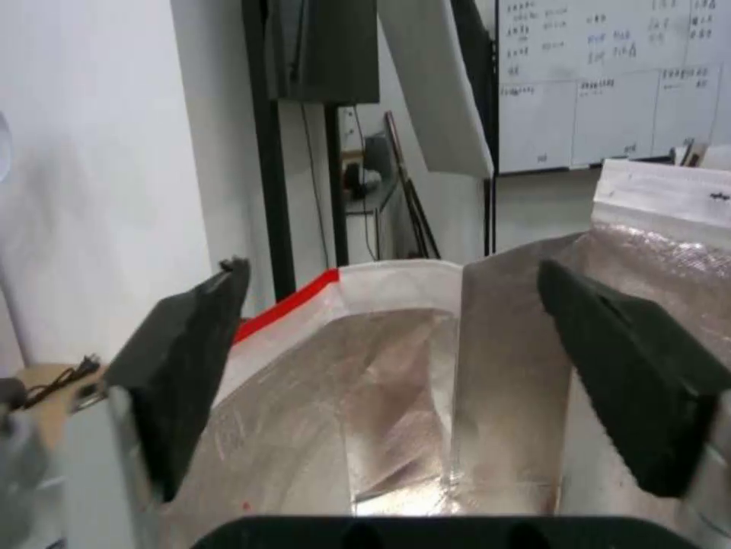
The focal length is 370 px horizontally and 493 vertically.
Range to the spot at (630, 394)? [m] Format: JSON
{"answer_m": 0.09}
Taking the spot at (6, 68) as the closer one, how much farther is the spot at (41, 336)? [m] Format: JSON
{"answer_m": 0.15}
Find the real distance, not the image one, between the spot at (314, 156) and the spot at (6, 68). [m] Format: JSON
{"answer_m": 0.72}
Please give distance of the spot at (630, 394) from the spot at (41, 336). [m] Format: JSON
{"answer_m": 1.14}
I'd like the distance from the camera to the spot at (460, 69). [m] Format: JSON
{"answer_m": 1.36}
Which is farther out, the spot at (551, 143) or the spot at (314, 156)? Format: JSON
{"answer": "spot at (551, 143)"}
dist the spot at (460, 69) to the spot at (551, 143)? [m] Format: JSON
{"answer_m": 1.26}
